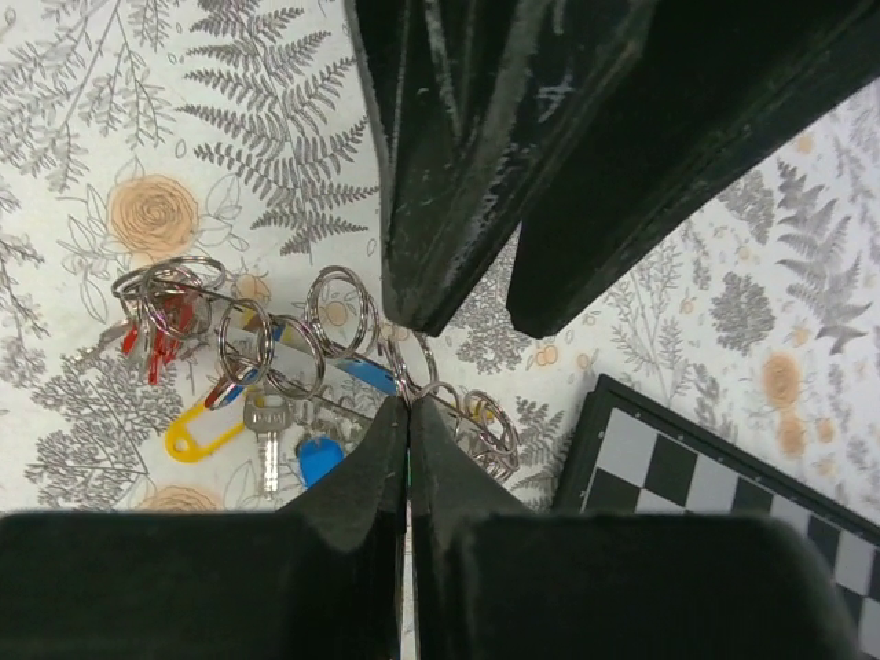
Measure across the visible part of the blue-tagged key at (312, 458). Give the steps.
Real size ≈ 2.2 cm
Endpoints: (299, 468), (336, 442)
Apparent size = √((336 − 299)² + (468 − 442)²) = 45 px
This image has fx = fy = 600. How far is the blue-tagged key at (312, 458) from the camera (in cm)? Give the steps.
Distance = focal length × real size ÷ apparent size = 600 × 2.2 ÷ 45 = 29.3 cm
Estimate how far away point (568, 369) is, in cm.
36.1
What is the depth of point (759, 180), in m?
0.444
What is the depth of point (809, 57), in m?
0.078
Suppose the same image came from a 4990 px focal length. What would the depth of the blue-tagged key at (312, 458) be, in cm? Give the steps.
Distance = focal length × real size ÷ apparent size = 4990 × 2.2 ÷ 45 = 244.0 cm
